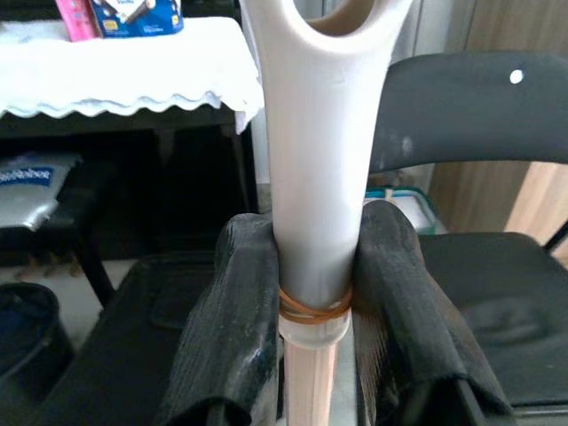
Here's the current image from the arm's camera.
Would you say the point at 273,233 lies more than 55 millimeters from where the camera is?
Yes.
Between the point at 145,276 and the point at 271,284, which is at greater depth?
The point at 145,276 is more distant.
In this picture, how far from the camera is the point at 430,291?
Estimated at 64 millimeters.
For this image, is the camera closer to the point at 545,246 or not, when compared with the point at 64,110?
No.
From the camera, how far is the point at 179,43?
Roughly 626 millimeters from the viewpoint.
How far apart, point to point, are the point at 179,43 and the point at 545,246?
roughly 828 millimeters
